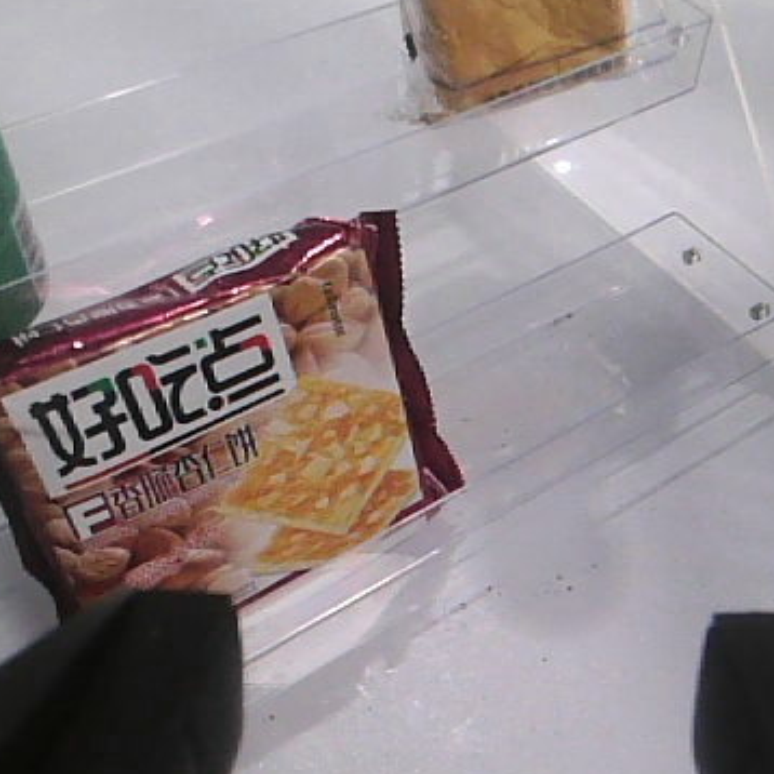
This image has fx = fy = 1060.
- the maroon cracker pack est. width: 0.134m
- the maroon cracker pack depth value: 0.327m
